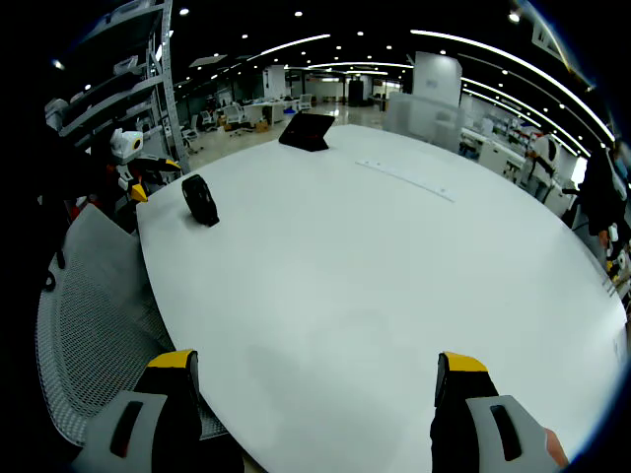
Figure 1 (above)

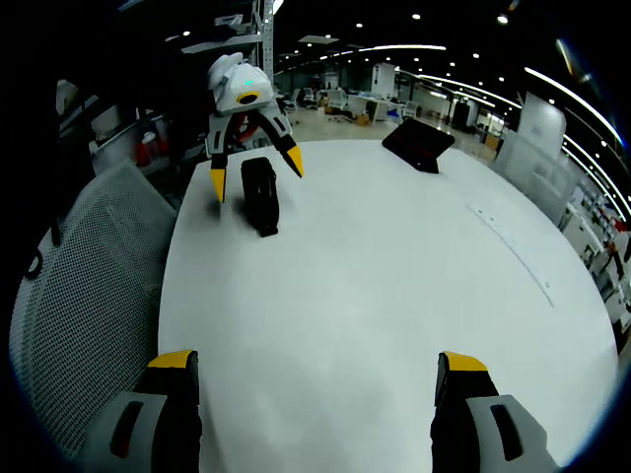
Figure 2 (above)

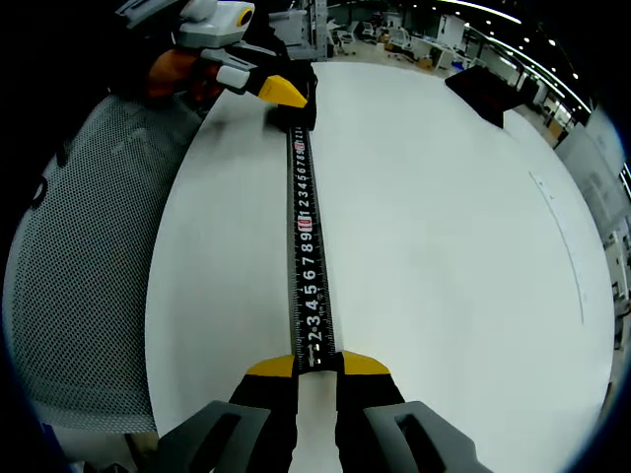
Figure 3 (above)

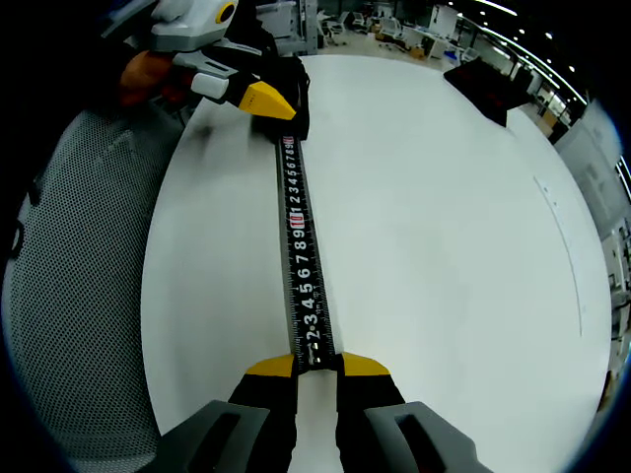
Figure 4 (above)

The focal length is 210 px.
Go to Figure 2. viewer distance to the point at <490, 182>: 20.6 inches
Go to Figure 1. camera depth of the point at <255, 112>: 139.0 inches
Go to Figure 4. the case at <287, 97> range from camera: 6.3 inches
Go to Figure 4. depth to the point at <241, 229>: 6.3 inches
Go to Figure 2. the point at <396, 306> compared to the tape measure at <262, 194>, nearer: the point at <396, 306>
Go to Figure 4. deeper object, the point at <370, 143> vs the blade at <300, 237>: the point at <370, 143>
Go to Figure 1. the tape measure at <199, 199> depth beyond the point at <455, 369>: 10.1 inches
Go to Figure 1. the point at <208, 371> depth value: 6.9 inches
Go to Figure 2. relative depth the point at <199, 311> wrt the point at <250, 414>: 2.5 inches
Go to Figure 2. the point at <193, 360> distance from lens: 3.5 inches
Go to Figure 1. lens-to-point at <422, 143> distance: 32.7 inches
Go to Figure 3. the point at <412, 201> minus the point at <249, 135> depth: -1.8 inches
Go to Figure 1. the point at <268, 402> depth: 6.2 inches
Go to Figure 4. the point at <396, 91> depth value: 10.1 inches
